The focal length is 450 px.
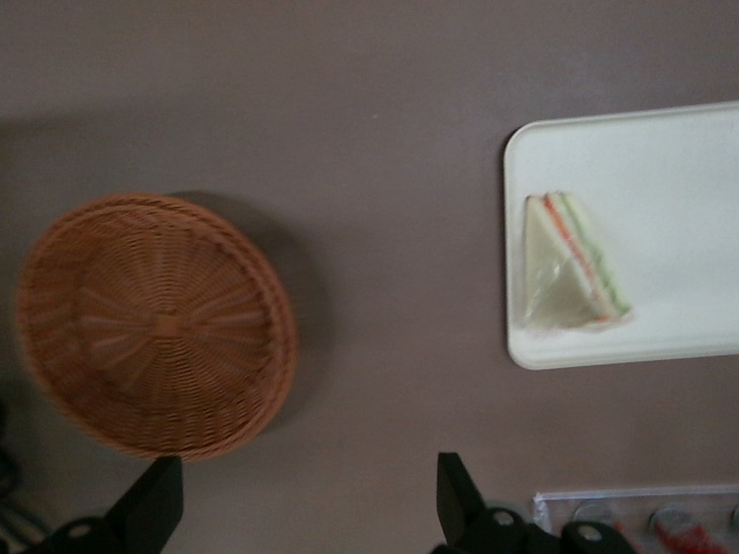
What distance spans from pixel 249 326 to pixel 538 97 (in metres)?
0.383

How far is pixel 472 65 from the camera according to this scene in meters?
0.438

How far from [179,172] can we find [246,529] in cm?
45.2

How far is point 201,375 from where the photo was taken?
0.510 m

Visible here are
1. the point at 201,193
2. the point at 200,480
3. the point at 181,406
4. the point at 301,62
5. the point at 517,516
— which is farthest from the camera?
the point at 200,480

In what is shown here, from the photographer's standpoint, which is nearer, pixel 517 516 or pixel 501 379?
pixel 517 516

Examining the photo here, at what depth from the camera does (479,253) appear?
19.02 inches

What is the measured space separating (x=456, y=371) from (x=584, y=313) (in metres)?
0.156

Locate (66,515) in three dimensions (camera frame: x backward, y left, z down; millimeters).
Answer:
(-581, 399, 303)

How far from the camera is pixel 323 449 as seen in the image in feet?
1.793

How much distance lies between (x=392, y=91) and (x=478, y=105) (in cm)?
8.8

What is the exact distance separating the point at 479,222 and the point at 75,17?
45.0cm

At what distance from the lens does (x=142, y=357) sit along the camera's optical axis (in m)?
0.507

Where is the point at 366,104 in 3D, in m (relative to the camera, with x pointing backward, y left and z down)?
(-0.449, 0.006, -0.179)

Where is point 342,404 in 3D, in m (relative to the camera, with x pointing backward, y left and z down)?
(-0.531, 0.036, 0.145)

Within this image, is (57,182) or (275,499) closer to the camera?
(57,182)

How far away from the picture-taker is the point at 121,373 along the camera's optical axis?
511 mm

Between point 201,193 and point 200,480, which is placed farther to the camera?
point 200,480

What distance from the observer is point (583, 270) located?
1.584 ft

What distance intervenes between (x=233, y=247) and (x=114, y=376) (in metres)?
0.232

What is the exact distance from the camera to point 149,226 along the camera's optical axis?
1.521ft

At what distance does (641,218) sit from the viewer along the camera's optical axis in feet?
1.536

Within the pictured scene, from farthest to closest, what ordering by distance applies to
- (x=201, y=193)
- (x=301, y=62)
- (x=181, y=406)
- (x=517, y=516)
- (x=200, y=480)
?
1. (x=200, y=480)
2. (x=181, y=406)
3. (x=201, y=193)
4. (x=301, y=62)
5. (x=517, y=516)
